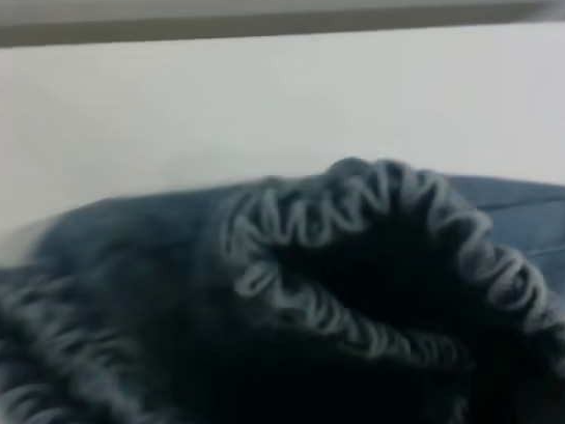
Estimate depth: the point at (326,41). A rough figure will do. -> 322 millimeters.
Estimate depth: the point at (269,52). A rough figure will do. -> 301 millimeters.
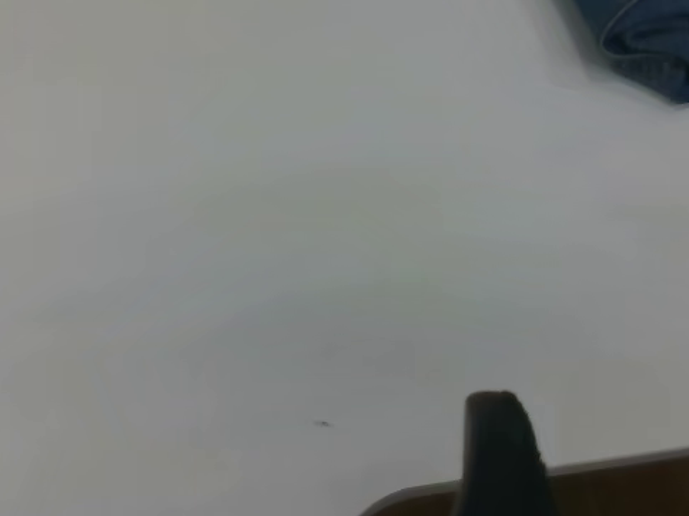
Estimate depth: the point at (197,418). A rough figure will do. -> 403 millimeters.
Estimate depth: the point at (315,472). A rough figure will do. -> 388 millimeters.
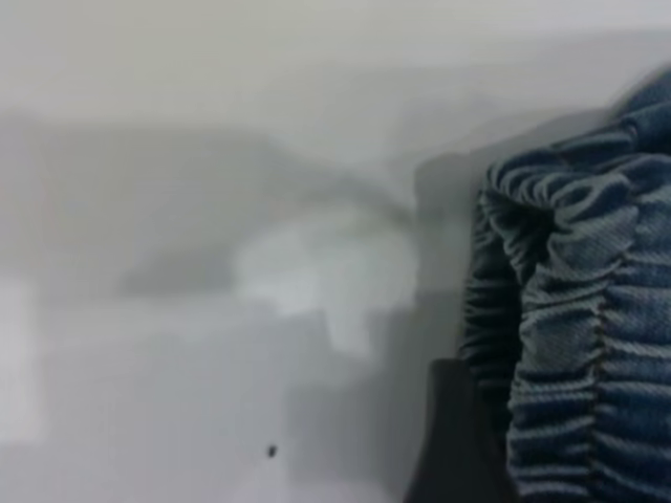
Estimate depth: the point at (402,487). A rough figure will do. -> 158 millimeters.
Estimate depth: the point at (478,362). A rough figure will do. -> 164 millimeters.
